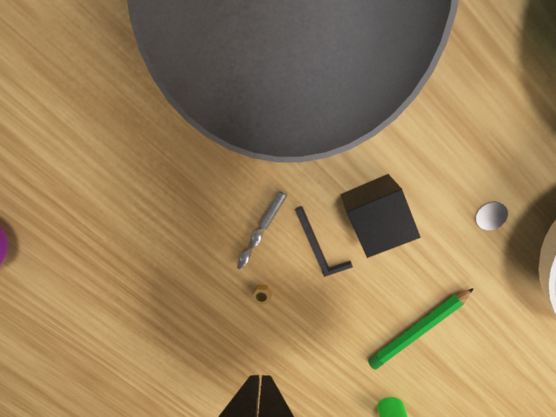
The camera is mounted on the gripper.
Identify the one closer to the camera: the nut seen at (259,298) or the bowl seen at (291,68).
the bowl
What is the true 3D distance from the spot at (135,124) to the bowl seen at (291,68) (cm)? Roughly is fine.
11 centimeters
Could you estimate how far the pencil seen at (419,328) is from the camera (cm)? Roughly is fine.
26 centimeters
In terms of depth, which comes first from the camera: the block seen at (380,215) or the hex key seen at (317,248)?
the block
I want to know how far the coin seen at (491,215) is from the camera. [cm] Roughly is fine.
23 centimeters
the spot at (500,100) vs the spot at (194,360), which is further away
the spot at (194,360)
Work out whether the spot at (164,159) or the spot at (360,400) is the more distant one.
the spot at (360,400)
